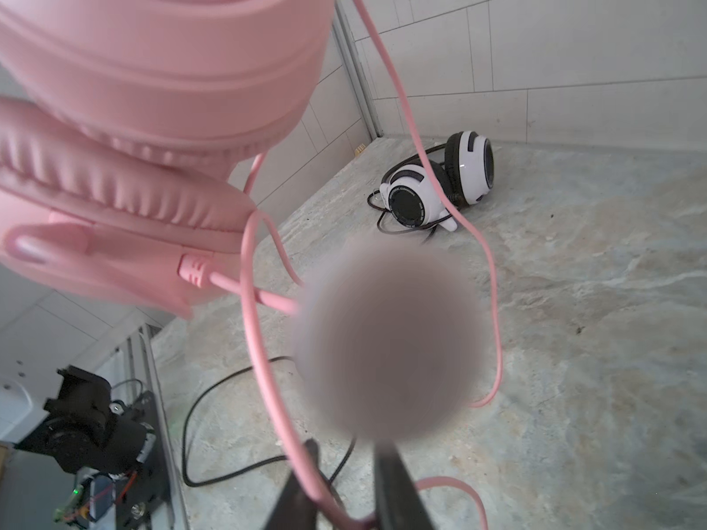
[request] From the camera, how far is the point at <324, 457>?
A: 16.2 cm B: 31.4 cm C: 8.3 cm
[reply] B
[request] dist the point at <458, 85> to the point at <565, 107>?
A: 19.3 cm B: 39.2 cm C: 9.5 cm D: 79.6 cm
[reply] A
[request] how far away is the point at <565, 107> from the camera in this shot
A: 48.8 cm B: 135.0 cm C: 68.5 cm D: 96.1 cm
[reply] A
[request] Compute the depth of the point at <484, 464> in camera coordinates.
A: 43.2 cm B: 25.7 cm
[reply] B
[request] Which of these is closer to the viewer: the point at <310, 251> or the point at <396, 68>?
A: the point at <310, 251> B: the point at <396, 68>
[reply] A
